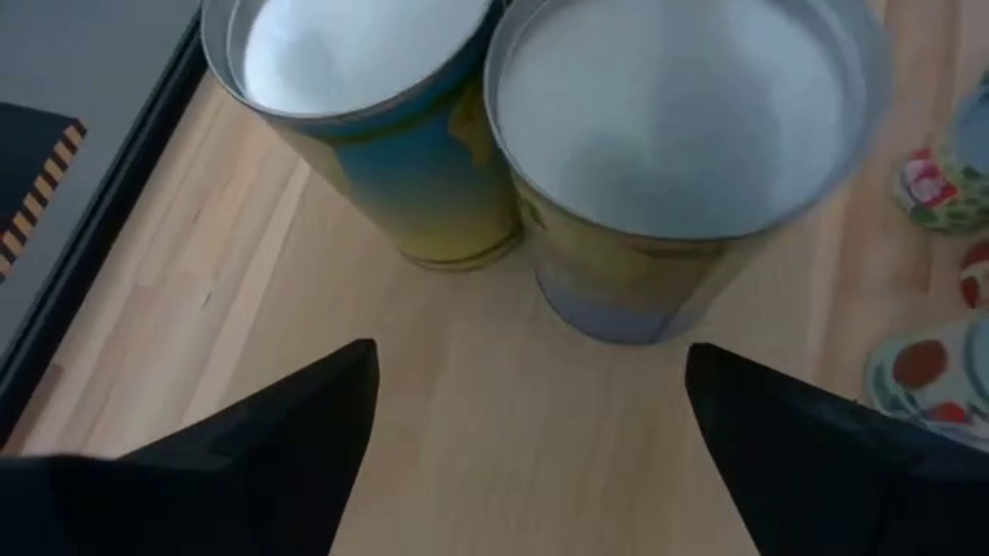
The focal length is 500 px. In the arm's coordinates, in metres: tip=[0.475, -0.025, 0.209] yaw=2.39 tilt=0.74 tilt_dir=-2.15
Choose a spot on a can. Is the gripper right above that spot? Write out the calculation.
Can: at (685, 125)
Where the gripper would land: (558, 407)
Gap right in the image ≈ 0.028 m
Gap up in the image ≈ 0.033 m
Image right, in the arm's axes = (cos(yaw), sin(yaw)) = (cos(2.39), sin(2.39)) = (-0.731, 0.683)
Image up, in the arm's axes = (-sin(yaw), cos(yaw)) = (-0.683, -0.731)
Move = gap right × image right + gap up × image up = 0.028 × (-0.731, 0.683) + 0.033 × (-0.683, -0.731) = (-0.043, -0.005) m
Goal = tip + move = (0.475, -0.025) + (-0.043, -0.005) = (0.432, -0.030) m
Length of the move = √((-0.043)² + (-0.005)²) = 0.043 m
Lined up (within 0.02 m)? 0.043 ≥ 0.02, so no
